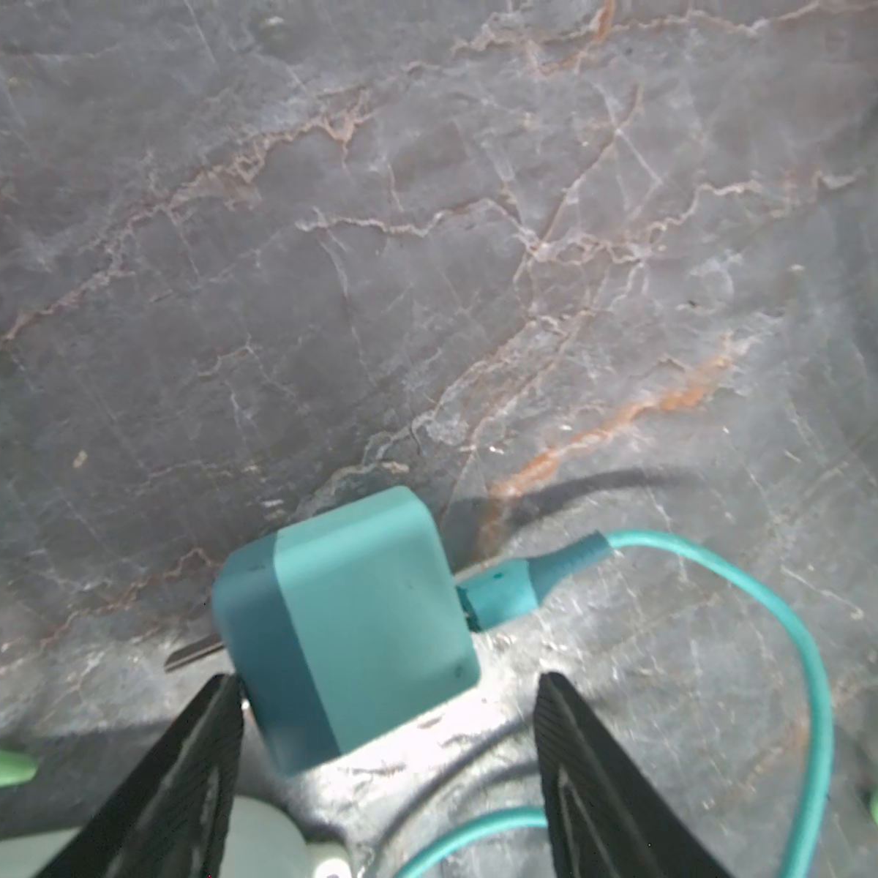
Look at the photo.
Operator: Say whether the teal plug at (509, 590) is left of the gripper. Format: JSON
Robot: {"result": false}
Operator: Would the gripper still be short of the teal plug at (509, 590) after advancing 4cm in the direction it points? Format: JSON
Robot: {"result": false}
